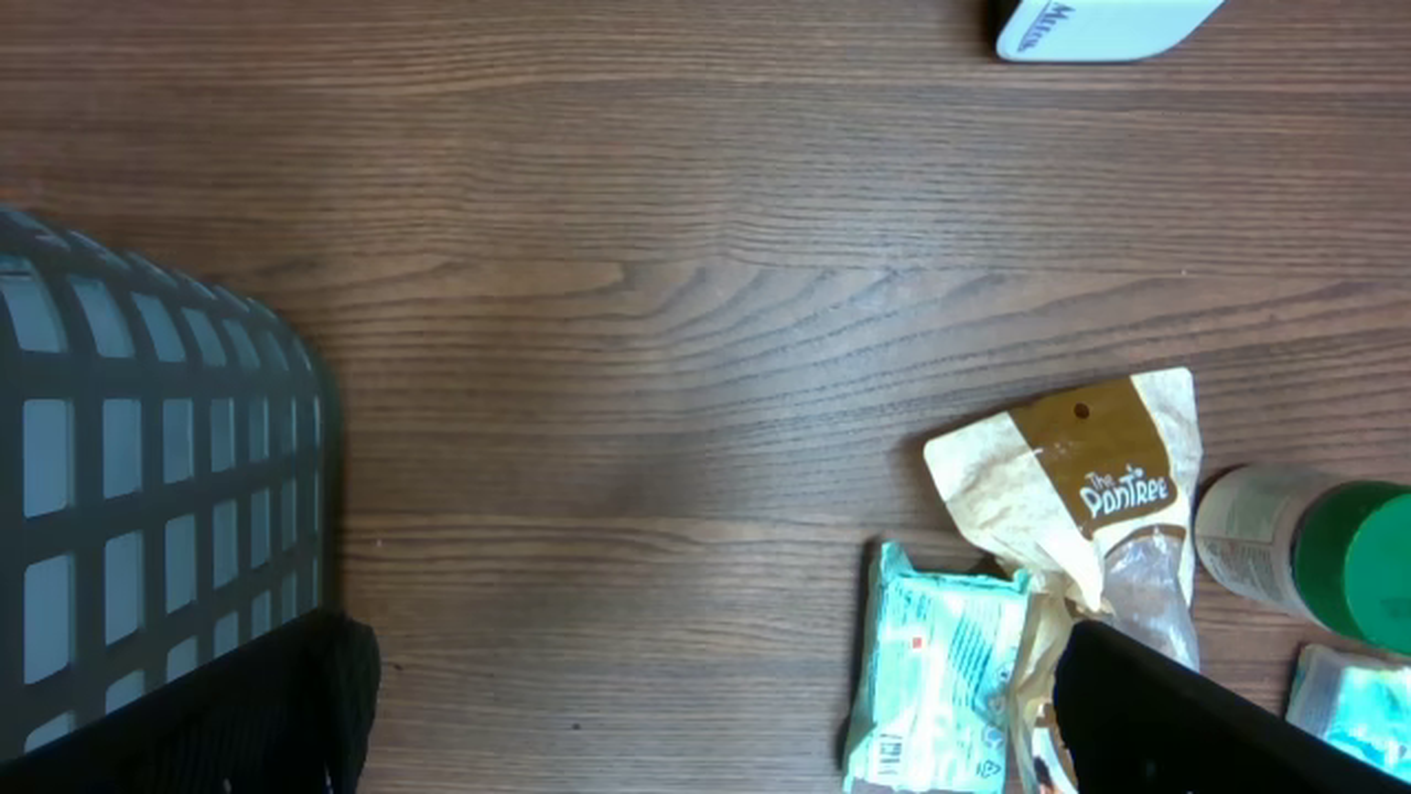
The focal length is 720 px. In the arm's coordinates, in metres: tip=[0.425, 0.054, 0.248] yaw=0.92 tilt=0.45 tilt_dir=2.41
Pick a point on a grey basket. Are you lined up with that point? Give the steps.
Grey basket: pixel (168, 398)
Where the gripper would land: (685, 466)
Gap right in the picture ≈ -0.146 m
Gap up in the picture ≈ 0.031 m
Picture right, in the arm's axes = (cos(yaw), sin(yaw)) = (cos(0.92), sin(0.92)) = (0.606, 0.796)
Picture up, in the arm's axes = (-sin(yaw), cos(yaw)) = (-0.796, 0.606)
Move = gap right × picture right + gap up × picture up = -0.146 × (0.606, 0.796) + 0.031 × (-0.796, 0.606) = (-0.113, -0.097) m
New position = tip + move = (0.425, 0.054) + (-0.113, -0.097) = (0.312, -0.043) m
Distance to move = √((-0.113)² + (-0.097)²) = 0.149 m
Lined up (within 0.02 m)? 0.149 ≥ 0.02, so no
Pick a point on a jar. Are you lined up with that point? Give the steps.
Jar: pixel (1301, 530)
Where the gripper would land: (685, 466)
Gap right in the picture ≈ 0.257 m
Gap up in the picture ≈ -0.018 m
Picture right, in the arm's axes = (cos(yaw), sin(yaw)) = (cos(0.92), sin(0.92)) = (0.606, 0.796)
Picture up, in the arm's axes = (-sin(yaw), cos(yaw)) = (-0.796, 0.606)
Move = gap right × picture right + gap up × picture up = 0.257 × (0.606, 0.796) + (-0.018) × (-0.796, 0.606) = (0.170, 0.194) m
New position = tip + move = (0.425, 0.054) + (0.170, 0.194) = (0.595, 0.248) m
Distance to move = √(0.170² + 0.194²) = 0.258 m
Lined up (within 0.02 m)? 0.258 ≥ 0.02, so no
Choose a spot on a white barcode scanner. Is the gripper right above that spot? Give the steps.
White barcode scanner: pixel (1074, 36)
Where the gripper would land: (685, 466)
Gap right in the picture ≈ 0.174 m
Gap up in the picture ≈ 0.199 m
Picture right, in the arm's axes = (cos(yaw), sin(yaw)) = (cos(0.92), sin(0.92)) = (0.606, 0.796)
Picture up, in the arm's axes = (-sin(yaw), cos(yaw)) = (-0.796, 0.606)
Move = gap right × picture right + gap up × picture up = 0.174 × (0.606, 0.796) + 0.199 × (-0.796, 0.606) = (-0.053, 0.259) m
New position = tip + move = (0.425, 0.054) + (-0.053, 0.259) = (0.372, 0.313) m
Distance to move = √((-0.053)² + 0.259²) = 0.264 m
Lined up (within 0.02 m)? 0.264 ≥ 0.02, so no
